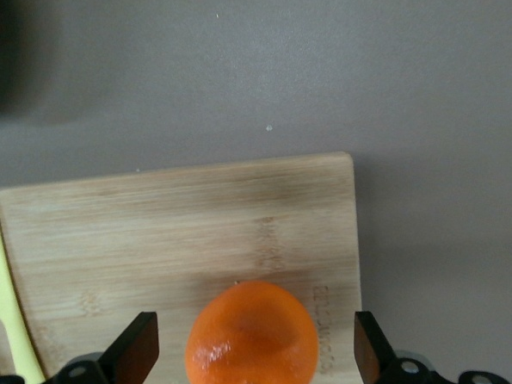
gripper-frame vertical shift to the orange at (251, 336) (centimeters; use signs: + is up):
-0.6
distance camera to the orange at (251, 336) (centimeters):
16.0
the orange at (251, 336) offset left or right (centimeters; use signs: + is right):
-0.2
